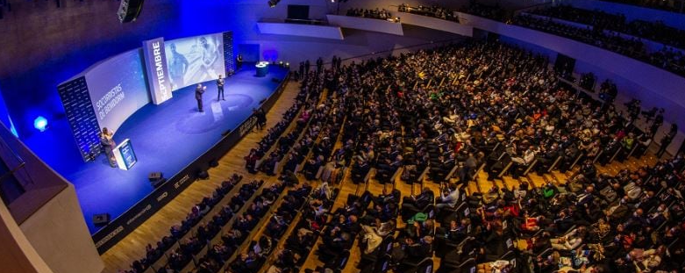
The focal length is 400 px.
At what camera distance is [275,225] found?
26.7 feet

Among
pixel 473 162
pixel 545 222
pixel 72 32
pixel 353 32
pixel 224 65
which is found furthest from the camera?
pixel 353 32

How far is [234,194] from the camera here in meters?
9.79

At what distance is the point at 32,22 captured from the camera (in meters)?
10.6

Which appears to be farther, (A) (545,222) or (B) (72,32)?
(B) (72,32)

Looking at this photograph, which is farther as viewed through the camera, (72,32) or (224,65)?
(224,65)

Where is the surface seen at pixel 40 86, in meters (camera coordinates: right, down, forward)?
(-8.51, -1.41, 11.33)

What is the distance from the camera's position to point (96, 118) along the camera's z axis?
11517 mm

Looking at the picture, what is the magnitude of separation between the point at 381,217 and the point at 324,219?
1.20 metres

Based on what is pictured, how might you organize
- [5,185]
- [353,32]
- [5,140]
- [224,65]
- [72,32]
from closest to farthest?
[5,185] < [5,140] < [72,32] < [224,65] < [353,32]

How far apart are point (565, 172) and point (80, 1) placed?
15240 millimetres

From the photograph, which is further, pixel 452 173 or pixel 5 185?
pixel 452 173

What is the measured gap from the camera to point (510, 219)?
8.42 meters

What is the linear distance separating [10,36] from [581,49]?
18536 millimetres

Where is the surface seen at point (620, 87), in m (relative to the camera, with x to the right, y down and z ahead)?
(11.28, -1.99, 15.86)

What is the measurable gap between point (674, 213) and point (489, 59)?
514 inches

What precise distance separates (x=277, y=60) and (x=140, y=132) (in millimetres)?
12669

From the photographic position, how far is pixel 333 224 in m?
8.14

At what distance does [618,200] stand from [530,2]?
17.9 m

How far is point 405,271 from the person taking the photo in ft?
23.2

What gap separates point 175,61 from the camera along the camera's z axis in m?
17.3

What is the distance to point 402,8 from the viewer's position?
23.5m

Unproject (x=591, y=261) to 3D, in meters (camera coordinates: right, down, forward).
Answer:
(4.52, 2.26, 7.12)
